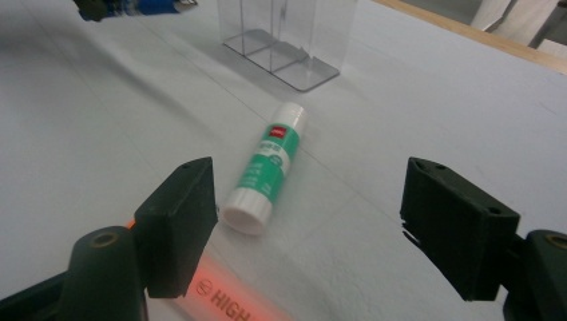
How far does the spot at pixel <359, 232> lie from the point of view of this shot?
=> Roughly 6.8 inches
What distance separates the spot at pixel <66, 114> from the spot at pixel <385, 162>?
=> Roughly 9.9 inches
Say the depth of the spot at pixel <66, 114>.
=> Roughly 9.0 inches
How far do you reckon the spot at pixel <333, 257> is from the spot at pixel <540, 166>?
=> Roughly 7.2 inches
